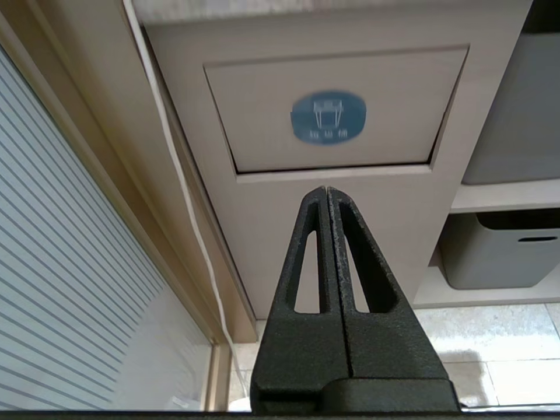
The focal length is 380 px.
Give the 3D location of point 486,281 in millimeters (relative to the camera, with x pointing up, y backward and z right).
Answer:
(-183, -951, 528)

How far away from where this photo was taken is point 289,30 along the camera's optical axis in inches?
15.93

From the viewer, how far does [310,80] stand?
46.2 centimetres

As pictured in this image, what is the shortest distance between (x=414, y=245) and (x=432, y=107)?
0.326 metres

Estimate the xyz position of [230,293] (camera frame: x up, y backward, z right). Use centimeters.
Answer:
(-18.1, -82.6, -10.8)

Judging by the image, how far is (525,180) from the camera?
0.683m

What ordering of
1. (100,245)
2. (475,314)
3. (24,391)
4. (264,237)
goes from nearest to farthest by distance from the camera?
(24,391), (100,245), (264,237), (475,314)

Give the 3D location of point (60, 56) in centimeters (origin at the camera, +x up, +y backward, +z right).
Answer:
(14.6, -37.0, -20.9)

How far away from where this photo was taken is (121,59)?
38.7 centimetres

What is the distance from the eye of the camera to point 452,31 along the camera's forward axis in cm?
40.4

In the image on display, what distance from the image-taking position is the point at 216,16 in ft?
1.189

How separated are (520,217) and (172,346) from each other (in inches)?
31.94

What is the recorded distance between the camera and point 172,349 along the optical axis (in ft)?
2.220

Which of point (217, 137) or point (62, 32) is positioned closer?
point (62, 32)

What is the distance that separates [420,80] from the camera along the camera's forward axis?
0.460m

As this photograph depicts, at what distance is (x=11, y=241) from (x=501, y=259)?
2.988ft

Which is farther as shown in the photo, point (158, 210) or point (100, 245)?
point (158, 210)

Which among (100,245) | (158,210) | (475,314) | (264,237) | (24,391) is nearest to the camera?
(24,391)

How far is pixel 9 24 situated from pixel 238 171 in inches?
13.63

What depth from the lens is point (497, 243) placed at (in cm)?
79.9

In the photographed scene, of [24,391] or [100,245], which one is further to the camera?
[100,245]

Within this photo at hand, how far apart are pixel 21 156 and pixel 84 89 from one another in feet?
0.336

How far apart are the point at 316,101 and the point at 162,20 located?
0.205 meters
